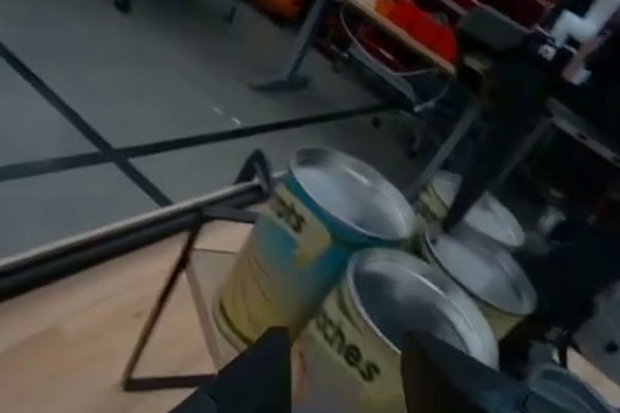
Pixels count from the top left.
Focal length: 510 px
[request] In the direction the fingers point, how far is the can at (338, 211) ahead of the jaws?
[reply] about 11.8 centimeters
